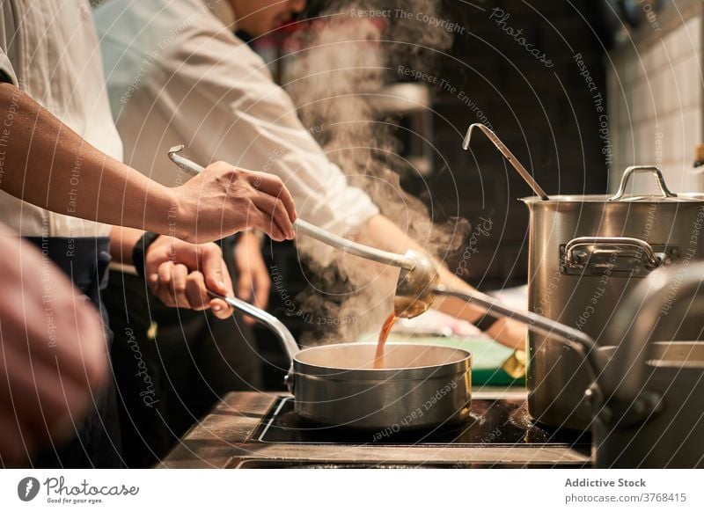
Taking the metal ladle at (x=408, y=263) as the reference, the black wristband at (x=143, y=251) is farther away by 24 cm.
Of the two, point (x=49, y=369) and the white sleeve at (x=254, y=128), the one nearest the camera is point (x=49, y=369).
The distance between the lens and point (x=428, y=398) is 112 cm.
From the viewpoint of this photo, point (x=656, y=418) is 104 cm away.
Looking through the camera, point (x=399, y=432) is about 113 cm away.
The actual distance between the metal ladle at (x=408, y=263) and the black wristband at (x=143, y=251) is close to 42 cm.
The distance from point (x=428, y=398) to the white sleeve at (x=254, y=128) is 62 cm.
